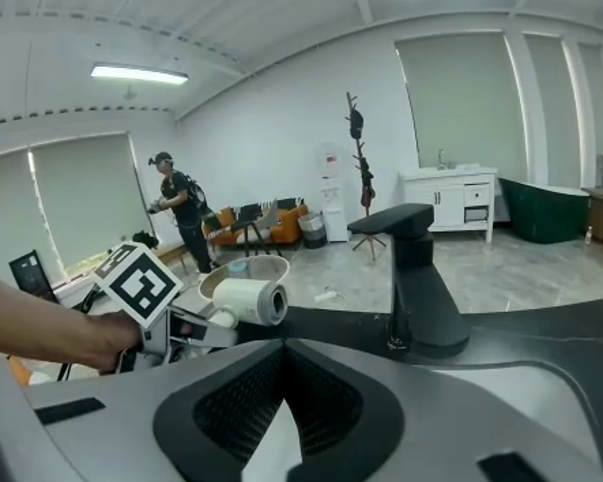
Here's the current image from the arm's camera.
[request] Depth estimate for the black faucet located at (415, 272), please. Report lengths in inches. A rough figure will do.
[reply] The depth is 8 inches.
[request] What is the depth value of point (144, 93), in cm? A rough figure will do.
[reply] About 212 centimeters.
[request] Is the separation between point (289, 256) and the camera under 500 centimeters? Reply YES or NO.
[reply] YES
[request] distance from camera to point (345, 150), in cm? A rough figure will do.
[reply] Close to 247 centimeters.
